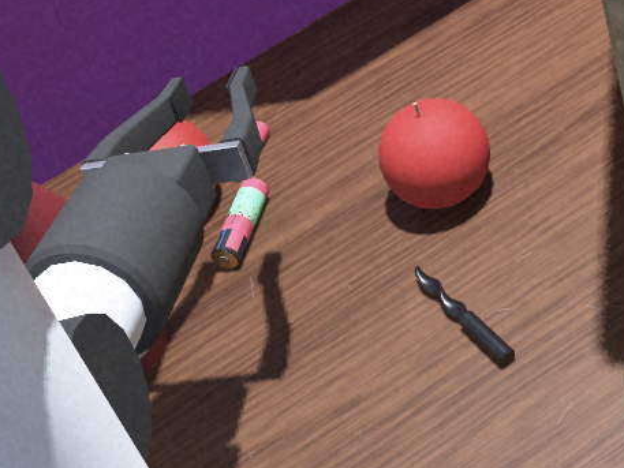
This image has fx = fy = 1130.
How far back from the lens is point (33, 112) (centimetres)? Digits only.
104
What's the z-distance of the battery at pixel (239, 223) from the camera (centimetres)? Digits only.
79
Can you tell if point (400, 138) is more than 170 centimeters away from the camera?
no
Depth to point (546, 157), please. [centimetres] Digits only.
76
